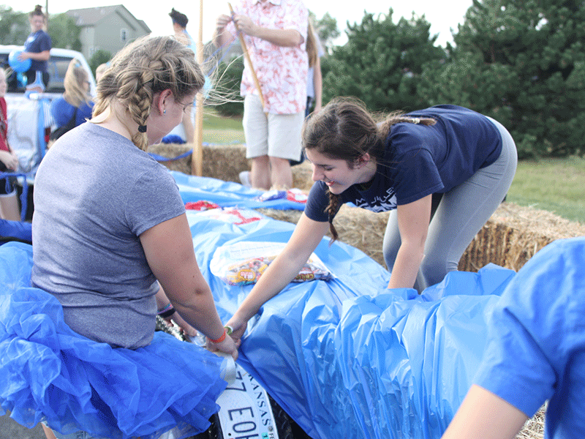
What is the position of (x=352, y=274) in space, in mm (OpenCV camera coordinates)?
(291, 267, 2406)

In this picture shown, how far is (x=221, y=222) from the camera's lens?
2.98 m

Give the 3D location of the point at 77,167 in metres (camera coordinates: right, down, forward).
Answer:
(-0.56, -0.13, 1.25)

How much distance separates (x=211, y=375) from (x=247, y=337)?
438 mm

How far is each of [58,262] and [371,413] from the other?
1.00m

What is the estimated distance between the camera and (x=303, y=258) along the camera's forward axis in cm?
198

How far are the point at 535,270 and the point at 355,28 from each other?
11.4m

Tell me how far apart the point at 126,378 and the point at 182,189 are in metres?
2.81

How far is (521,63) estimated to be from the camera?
925cm

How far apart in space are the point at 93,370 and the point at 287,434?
76cm

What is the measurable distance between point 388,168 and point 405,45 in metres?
9.91

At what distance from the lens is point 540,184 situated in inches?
283

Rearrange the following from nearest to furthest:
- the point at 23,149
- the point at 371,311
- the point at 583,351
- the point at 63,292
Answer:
the point at 583,351 < the point at 63,292 < the point at 371,311 < the point at 23,149

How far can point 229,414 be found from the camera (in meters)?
1.61

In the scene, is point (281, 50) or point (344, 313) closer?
point (344, 313)

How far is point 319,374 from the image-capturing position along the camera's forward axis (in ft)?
5.53

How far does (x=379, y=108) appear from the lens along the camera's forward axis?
35.6 feet

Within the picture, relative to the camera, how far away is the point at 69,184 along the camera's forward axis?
4.12ft

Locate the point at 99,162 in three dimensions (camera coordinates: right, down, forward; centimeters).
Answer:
(-49, -14, 123)

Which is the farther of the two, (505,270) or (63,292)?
(505,270)

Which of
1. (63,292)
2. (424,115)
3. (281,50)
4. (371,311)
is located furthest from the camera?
(281,50)

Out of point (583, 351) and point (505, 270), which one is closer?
point (583, 351)

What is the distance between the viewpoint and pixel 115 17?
172 ft
